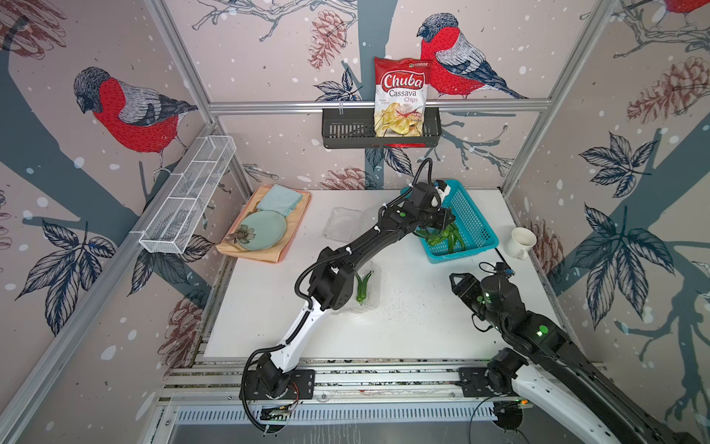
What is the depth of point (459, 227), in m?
1.090
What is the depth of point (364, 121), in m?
0.955
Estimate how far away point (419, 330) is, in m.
0.847
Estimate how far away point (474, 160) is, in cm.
115.7
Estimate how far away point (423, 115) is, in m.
0.889
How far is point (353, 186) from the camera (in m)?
1.253
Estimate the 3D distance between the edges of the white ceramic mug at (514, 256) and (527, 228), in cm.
11.1
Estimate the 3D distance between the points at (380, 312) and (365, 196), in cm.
56.1
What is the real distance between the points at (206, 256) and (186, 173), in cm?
32.2
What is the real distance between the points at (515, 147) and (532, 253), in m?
0.431
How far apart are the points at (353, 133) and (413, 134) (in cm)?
27.8
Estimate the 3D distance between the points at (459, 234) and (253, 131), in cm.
89.8
